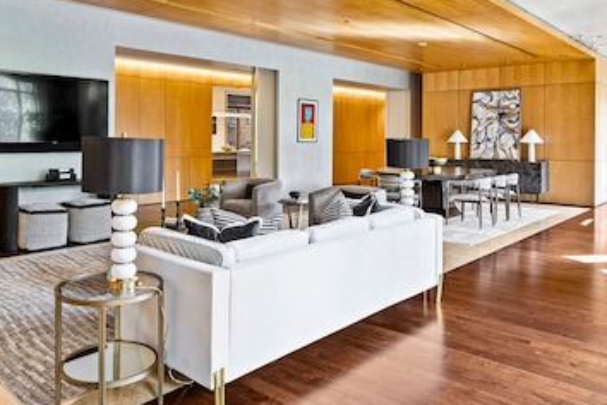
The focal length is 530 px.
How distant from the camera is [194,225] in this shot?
3.18 metres

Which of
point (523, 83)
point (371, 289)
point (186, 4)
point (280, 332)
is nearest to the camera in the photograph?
point (280, 332)

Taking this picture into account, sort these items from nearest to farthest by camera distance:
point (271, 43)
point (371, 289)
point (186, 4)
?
point (371, 289)
point (186, 4)
point (271, 43)

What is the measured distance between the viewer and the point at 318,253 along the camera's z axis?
10.6ft

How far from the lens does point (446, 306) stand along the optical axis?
4602 mm

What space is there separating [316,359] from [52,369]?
157 centimetres

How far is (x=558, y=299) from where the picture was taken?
4919 millimetres

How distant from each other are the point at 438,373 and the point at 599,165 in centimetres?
964

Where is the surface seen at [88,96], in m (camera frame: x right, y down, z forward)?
(-2.80, -1.37, 6.57)

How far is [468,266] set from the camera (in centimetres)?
597

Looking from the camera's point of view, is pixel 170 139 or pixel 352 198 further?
pixel 170 139

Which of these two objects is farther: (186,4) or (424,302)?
(186,4)

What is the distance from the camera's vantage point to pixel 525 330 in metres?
4.12

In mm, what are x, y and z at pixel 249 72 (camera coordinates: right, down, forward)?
(-1044, -2484, 9860)

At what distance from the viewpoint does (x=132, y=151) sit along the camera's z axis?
2.65 metres

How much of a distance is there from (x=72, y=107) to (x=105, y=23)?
4.11ft

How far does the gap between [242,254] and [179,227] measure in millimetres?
1238

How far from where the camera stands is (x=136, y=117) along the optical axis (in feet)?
30.9

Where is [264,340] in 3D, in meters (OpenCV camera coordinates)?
(-0.22, 0.72, 2.92)

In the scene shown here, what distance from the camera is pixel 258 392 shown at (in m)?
3.01

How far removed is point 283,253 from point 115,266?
0.92 m

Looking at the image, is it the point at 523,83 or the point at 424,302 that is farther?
the point at 523,83

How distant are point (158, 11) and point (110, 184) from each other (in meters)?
4.91
